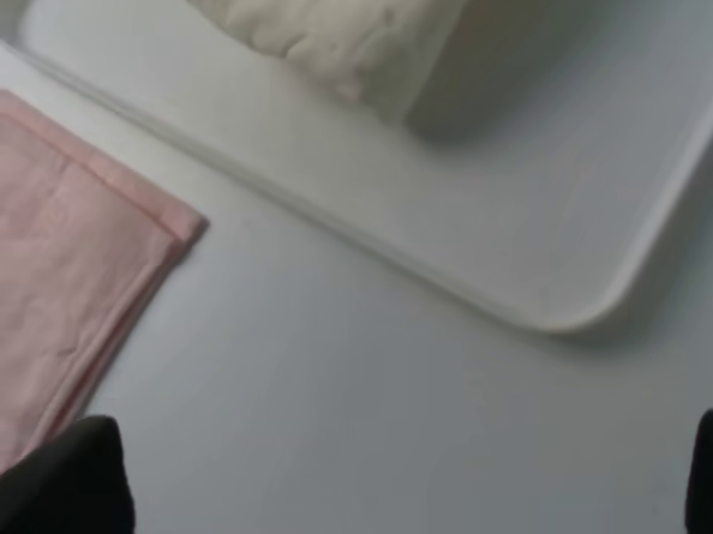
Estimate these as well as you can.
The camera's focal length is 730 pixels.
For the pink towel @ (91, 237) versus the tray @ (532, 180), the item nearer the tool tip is the tray.
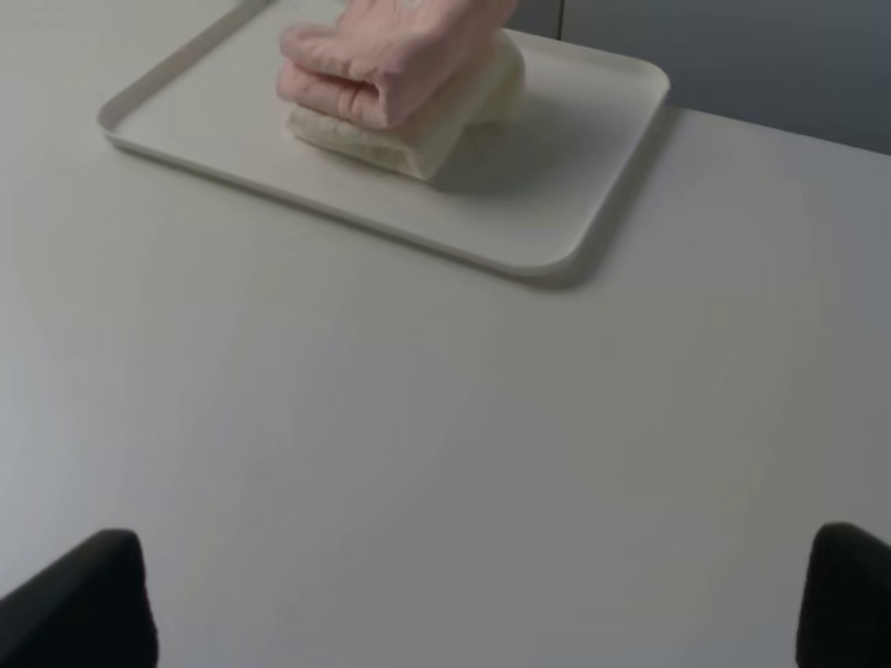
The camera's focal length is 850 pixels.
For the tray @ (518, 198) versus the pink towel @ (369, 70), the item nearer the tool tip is the pink towel.
